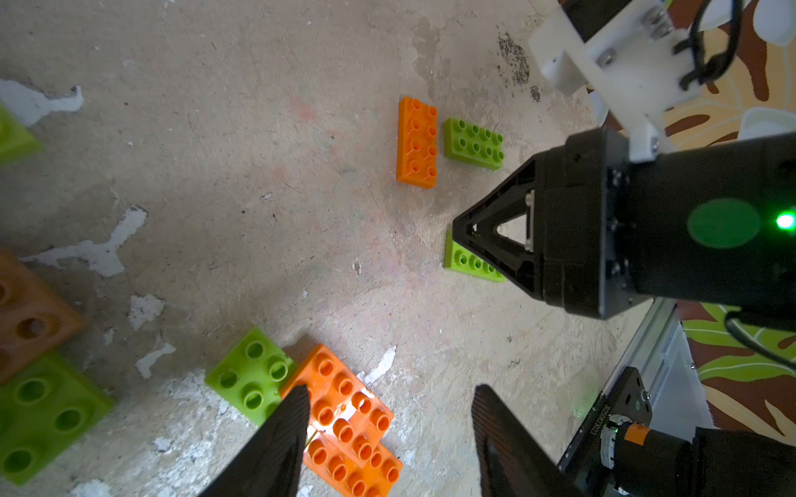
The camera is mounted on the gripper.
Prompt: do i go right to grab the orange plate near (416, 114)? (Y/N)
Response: Y

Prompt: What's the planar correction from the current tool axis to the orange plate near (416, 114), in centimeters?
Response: The gripper should go 1.7 cm right and 7.4 cm up.

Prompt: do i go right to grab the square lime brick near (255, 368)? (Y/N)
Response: N

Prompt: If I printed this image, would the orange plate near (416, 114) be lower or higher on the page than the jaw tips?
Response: The orange plate near (416, 114) is higher in the image.

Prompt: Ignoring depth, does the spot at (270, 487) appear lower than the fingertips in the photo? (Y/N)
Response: Y.

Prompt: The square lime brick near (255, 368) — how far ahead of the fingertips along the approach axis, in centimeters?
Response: Something like 4.0 cm.

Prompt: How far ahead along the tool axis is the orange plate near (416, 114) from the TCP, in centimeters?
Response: 17.9 cm along the approach axis.

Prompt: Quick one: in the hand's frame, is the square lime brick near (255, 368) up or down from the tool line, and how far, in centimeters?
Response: Move 3.2 cm down.

